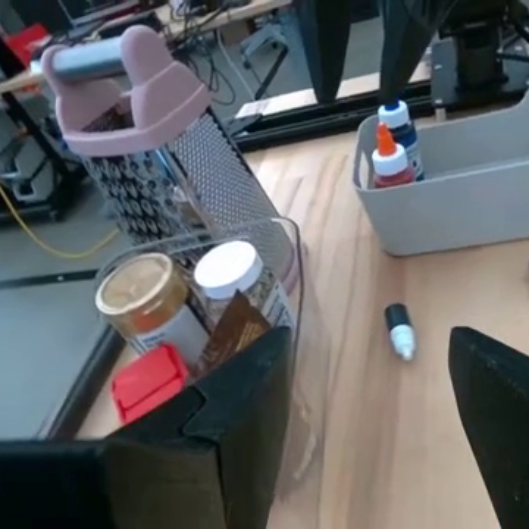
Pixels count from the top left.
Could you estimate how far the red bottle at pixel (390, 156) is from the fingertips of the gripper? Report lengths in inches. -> 11.6
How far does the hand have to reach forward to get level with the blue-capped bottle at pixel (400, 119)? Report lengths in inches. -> 13.9
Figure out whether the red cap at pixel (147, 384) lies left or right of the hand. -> left
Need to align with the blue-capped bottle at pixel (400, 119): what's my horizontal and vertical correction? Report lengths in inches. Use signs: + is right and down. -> 2.1, -1.4
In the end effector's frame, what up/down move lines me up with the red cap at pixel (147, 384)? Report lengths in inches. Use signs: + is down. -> 4.3
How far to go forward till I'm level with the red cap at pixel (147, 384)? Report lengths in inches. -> 5.9
